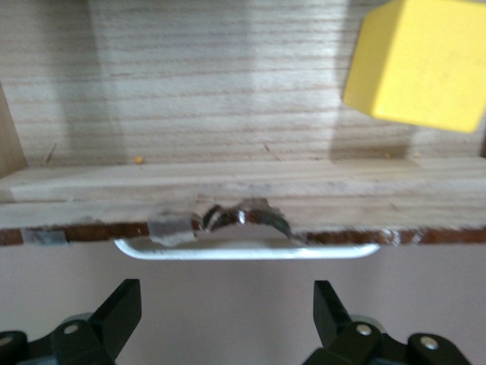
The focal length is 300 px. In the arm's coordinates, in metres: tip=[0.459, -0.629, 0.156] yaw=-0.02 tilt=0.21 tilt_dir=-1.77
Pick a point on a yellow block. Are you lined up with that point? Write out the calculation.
Yellow block: pixel (418, 72)
Going straight down, the gripper lands at: (233, 253)
Error right in the image ≈ 0.085 m
Error up in the image ≈ 0.116 m
Image right, in the arm's axes = (cos(yaw), sin(yaw)) = (cos(-0.02), sin(-0.02)) = (1.000, -0.020)
Image up, in the arm's axes = (-sin(yaw), cos(yaw)) = (0.020, 1.000)
Move = error right × image right + error up × image up = 0.085 × (1.000, -0.020) + 0.116 × (0.020, 1.000) = (0.087, 0.114) m
New position = tip + move = (0.459, -0.629) + (0.087, 0.114) = (0.546, -0.515) m
Distance to move = √(0.087² + 0.114²) = 0.143 m
Lined up (within 0.02 m)? 0.143 ≥ 0.02, so no
